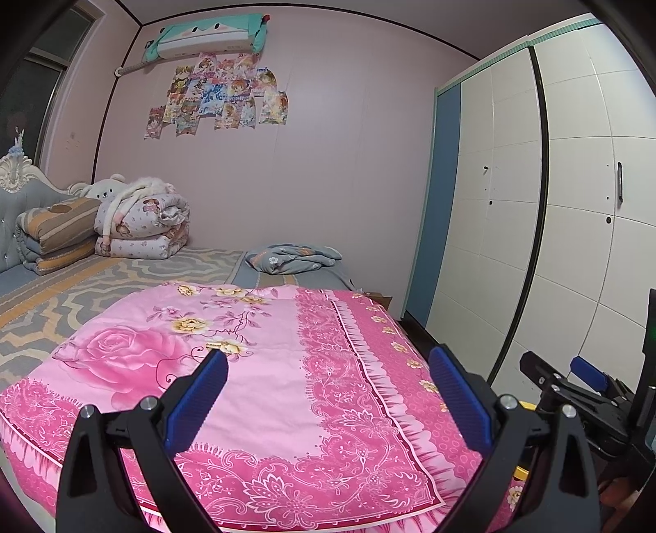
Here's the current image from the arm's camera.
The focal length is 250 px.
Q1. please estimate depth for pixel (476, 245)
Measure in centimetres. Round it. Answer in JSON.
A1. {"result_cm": 125}

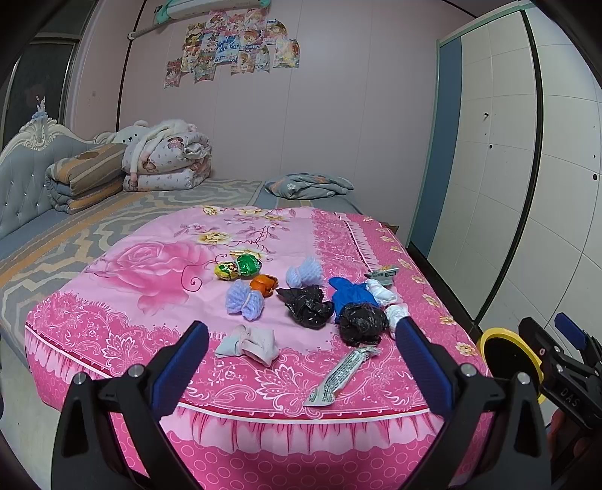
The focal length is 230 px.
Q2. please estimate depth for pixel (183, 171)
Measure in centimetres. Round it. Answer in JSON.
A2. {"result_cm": 133}

